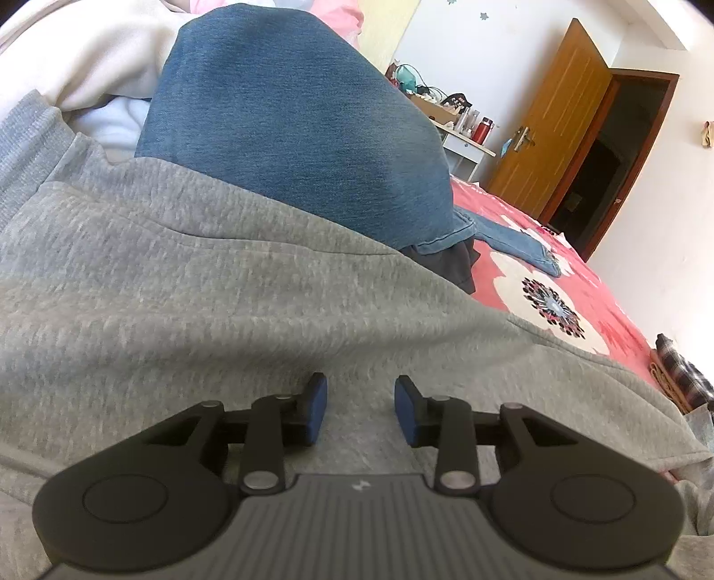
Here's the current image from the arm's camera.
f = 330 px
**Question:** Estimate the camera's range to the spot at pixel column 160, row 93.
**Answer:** 13.9 cm

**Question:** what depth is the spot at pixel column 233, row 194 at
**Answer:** 15.5 cm

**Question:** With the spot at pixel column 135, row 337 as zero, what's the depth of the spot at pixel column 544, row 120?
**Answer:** 173.7 cm

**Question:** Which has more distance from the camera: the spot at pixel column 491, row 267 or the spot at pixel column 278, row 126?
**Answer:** The spot at pixel column 491, row 267

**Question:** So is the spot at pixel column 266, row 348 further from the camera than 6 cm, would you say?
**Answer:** Yes

